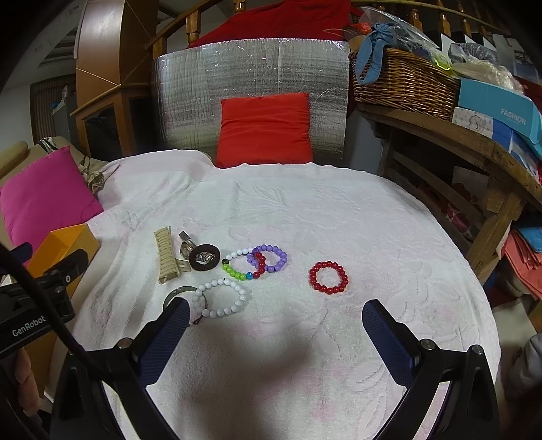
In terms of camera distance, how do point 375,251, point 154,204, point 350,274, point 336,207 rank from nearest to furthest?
point 350,274 < point 375,251 < point 336,207 < point 154,204

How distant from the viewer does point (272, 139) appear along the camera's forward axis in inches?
30.71

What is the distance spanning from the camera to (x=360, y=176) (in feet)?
2.013

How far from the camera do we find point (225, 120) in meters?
0.835

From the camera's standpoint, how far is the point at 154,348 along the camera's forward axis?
0.066m

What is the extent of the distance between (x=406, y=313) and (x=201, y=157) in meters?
0.764

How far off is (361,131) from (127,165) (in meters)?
1.103

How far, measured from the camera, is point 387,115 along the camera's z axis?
561 millimetres

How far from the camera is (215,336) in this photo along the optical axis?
21.5 cm

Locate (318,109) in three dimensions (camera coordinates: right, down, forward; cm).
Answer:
(21.1, -62.3, 84.8)

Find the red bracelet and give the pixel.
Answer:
(328, 277)

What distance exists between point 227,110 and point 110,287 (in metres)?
0.888

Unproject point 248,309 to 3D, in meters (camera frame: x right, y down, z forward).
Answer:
(-0.033, 0.088, 0.247)

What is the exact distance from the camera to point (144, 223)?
0.409 m

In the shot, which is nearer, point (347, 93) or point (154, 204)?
point (154, 204)

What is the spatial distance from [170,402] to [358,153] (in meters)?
1.210

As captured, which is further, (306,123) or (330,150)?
(330,150)

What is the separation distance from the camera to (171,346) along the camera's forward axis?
8.1 centimetres
